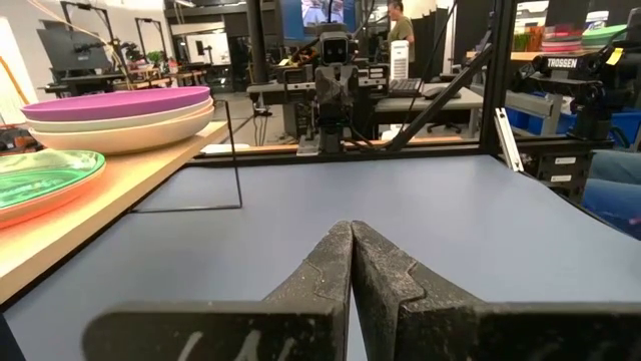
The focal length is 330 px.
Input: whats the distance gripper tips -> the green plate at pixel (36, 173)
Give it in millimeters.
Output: 273 mm, roughly.
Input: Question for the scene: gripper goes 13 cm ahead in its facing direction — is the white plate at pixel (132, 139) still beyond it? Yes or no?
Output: Yes.
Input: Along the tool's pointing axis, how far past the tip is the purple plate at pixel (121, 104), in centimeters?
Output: Roughly 21.2 cm ahead of the tips.
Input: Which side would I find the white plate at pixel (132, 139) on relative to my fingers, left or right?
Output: For the white plate at pixel (132, 139), it's left.
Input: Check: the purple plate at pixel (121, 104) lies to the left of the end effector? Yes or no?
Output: Yes.
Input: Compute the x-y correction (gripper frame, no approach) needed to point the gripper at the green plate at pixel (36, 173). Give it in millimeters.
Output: The in-plane displacement from the gripper axis to the green plate at pixel (36, 173) amounts to 233 mm to the left and 22 mm down.
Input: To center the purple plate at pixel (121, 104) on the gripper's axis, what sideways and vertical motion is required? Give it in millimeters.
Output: Shift 200 mm to the left and 22 mm up.
